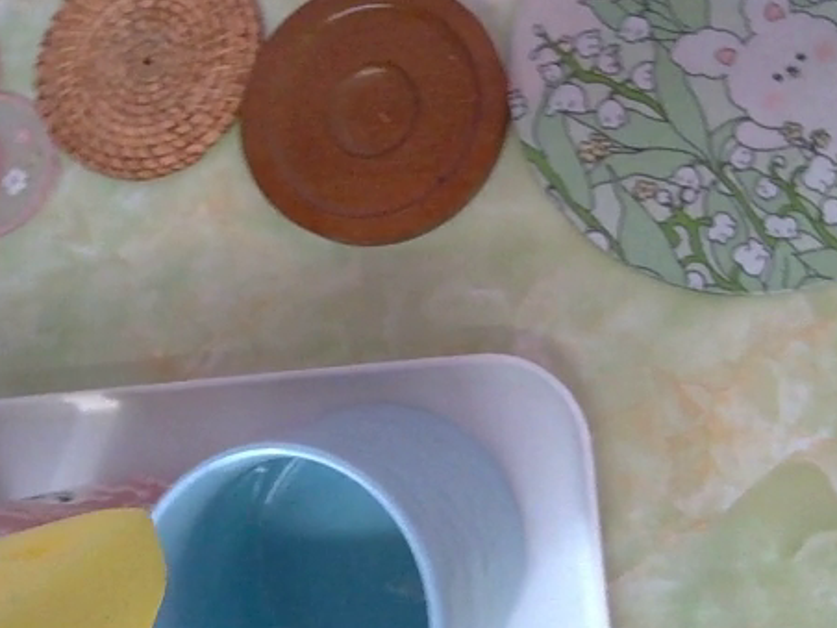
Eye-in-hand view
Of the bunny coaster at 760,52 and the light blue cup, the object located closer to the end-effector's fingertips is the light blue cup.
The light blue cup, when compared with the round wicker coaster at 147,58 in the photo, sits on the right.
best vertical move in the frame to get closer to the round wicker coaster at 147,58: up
